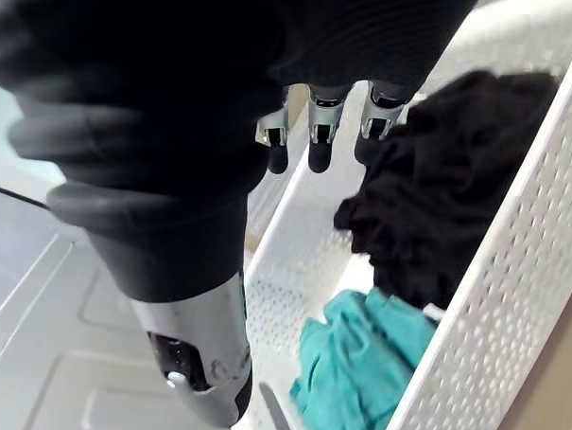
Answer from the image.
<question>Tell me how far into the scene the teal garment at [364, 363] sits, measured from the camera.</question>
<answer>24 centimetres, roughly.</answer>
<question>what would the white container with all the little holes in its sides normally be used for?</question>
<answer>it's normally used for holding or carrying laundry.</answer>
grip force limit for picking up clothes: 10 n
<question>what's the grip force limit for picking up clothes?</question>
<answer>the grip force limit is 10 n.</answer>
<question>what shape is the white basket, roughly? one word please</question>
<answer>rectangular</answer>
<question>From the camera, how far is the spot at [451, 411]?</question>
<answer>I'd say 17 centimetres.</answer>
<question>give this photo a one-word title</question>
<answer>laundry</answer>
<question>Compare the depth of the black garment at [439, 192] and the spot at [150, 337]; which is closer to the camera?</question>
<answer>The spot at [150, 337] is the nearer one.</answer>
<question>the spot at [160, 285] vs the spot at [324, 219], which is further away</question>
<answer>I'd go with the spot at [324, 219].</answer>
